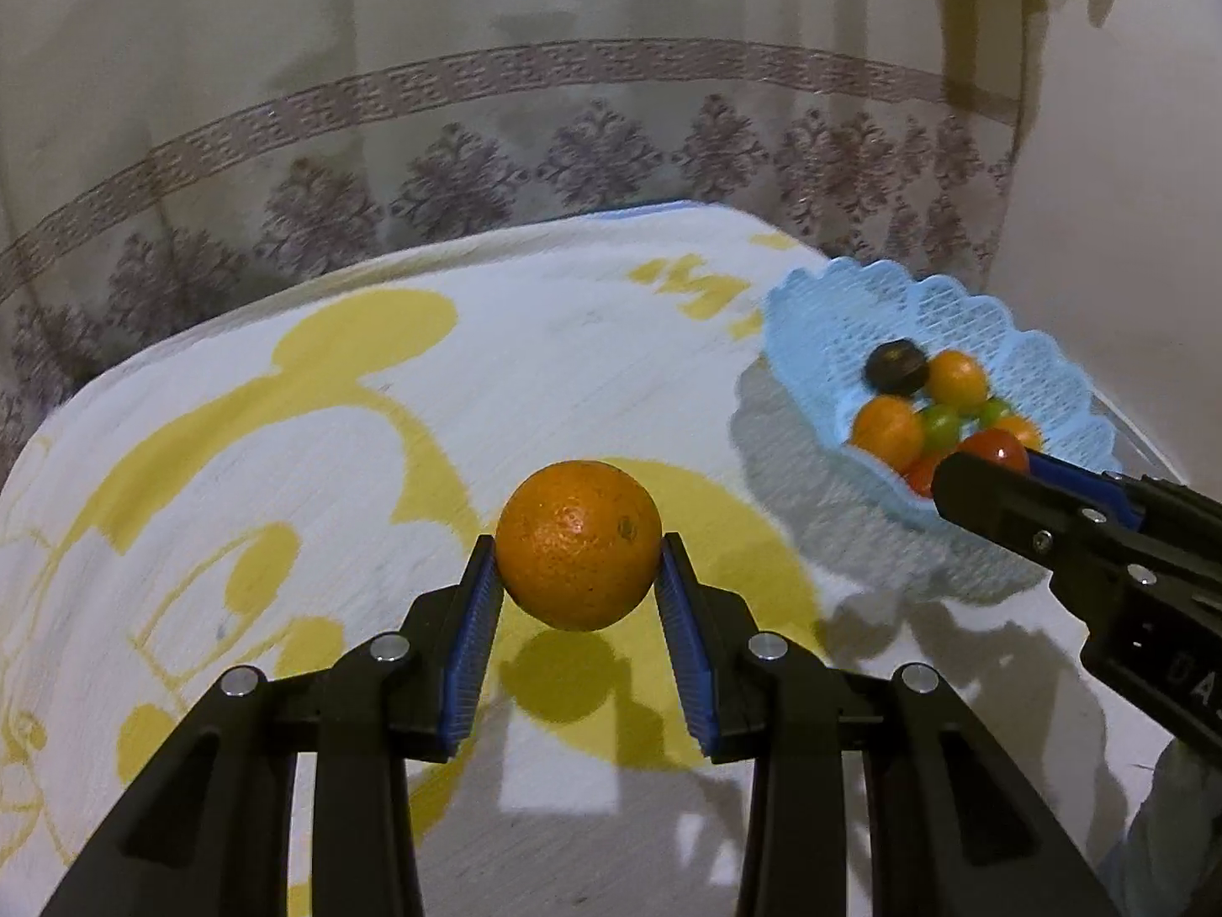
**Question:** To bring the orange seen at (581, 531) into the middle of the view after focusing on the dark brown fruit seen at (899, 368), should I tell the operator to pan right or left? Format: JSON
**Answer:** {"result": "left"}

**Question:** Turn the image a quarter turn counterclockwise. Which of the orange seen at (581, 531) or the dark brown fruit seen at (899, 368) would then be further right? Format: JSON
**Answer:** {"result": "the orange"}

**Question:** Is the dark brown fruit seen at (899, 368) farther from the left or right edge of the photo? Format: JSON
**Answer:** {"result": "left"}

**Question:** Measuring each object's horizontal distance from the right edge of the image, which is closer, the orange seen at (581, 531) or the small red tomato seen at (992, 443)? Format: JSON
**Answer:** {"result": "the small red tomato"}

**Question:** If a pan meant to centre the small red tomato seen at (992, 443) went the right way but far too far, which edge of the view would the small red tomato seen at (992, 443) drift toward, right or left? Format: JSON
**Answer:** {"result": "left"}

**Question:** If the photo were a map with north at the top, would the orange seen at (581, 531) be south of the dark brown fruit seen at (899, 368)? Format: JSON
**Answer:** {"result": "yes"}

